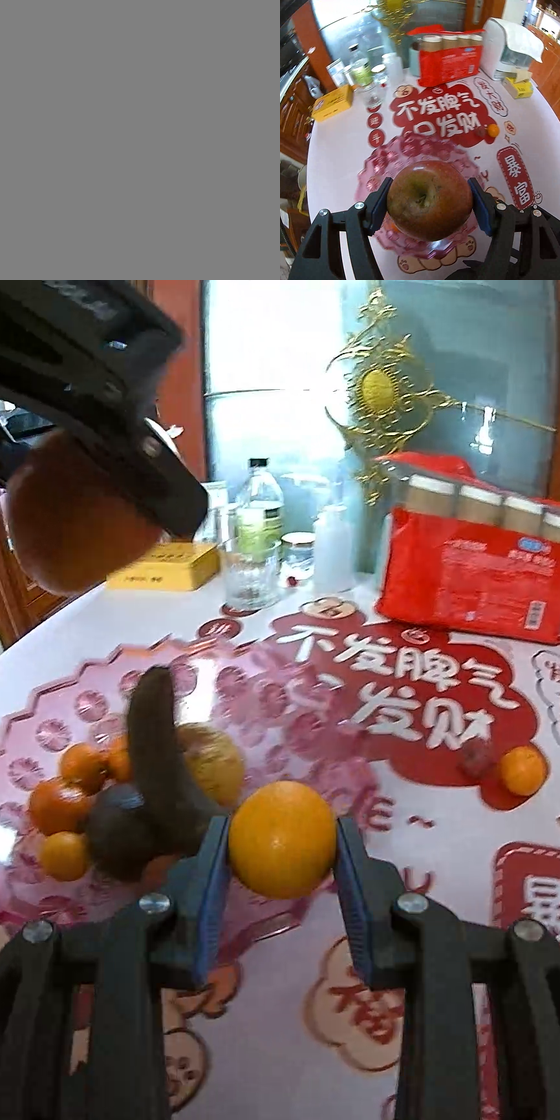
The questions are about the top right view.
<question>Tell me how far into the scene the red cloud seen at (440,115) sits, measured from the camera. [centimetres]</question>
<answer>I'd say 41.3 cm.</answer>
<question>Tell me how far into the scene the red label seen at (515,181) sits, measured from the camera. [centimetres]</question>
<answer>I'd say 30.2 cm.</answer>
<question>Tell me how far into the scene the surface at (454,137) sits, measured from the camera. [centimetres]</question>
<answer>I'd say 37.5 cm.</answer>
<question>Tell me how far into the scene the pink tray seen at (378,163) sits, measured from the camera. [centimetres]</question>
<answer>I'd say 29.6 cm.</answer>
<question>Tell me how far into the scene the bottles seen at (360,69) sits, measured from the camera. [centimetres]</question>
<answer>I'd say 40.1 cm.</answer>
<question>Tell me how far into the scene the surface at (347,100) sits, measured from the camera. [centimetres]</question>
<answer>I'd say 43.2 cm.</answer>
